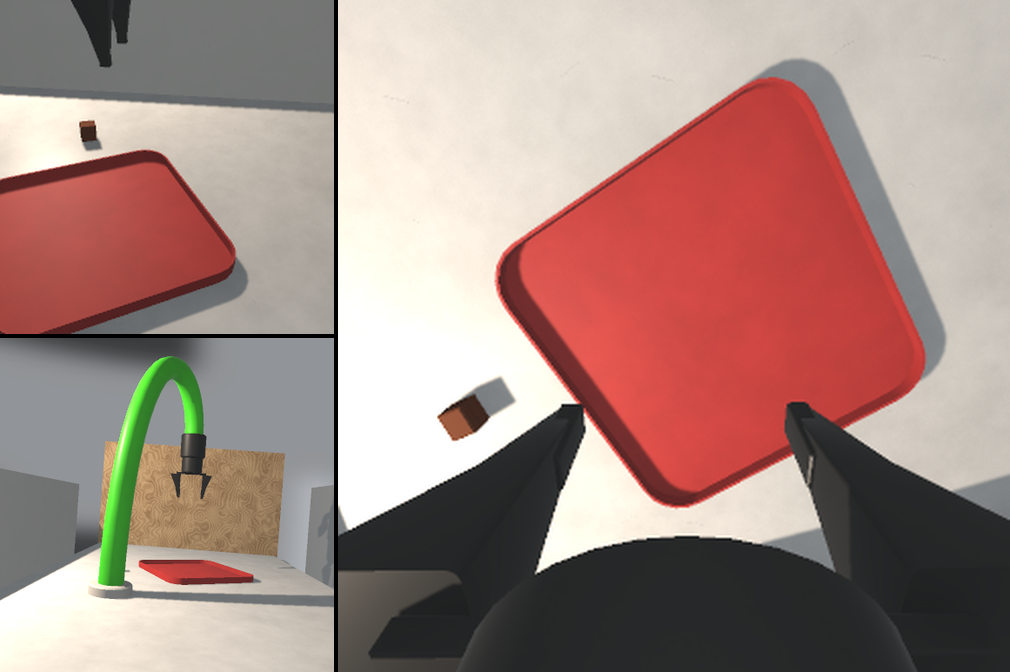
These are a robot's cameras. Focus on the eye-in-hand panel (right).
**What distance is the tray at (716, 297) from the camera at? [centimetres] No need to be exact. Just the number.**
33

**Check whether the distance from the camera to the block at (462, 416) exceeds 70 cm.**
no

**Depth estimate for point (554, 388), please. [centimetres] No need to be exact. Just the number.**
35

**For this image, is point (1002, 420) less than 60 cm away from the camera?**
yes

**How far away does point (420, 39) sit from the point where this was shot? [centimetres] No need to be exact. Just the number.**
29

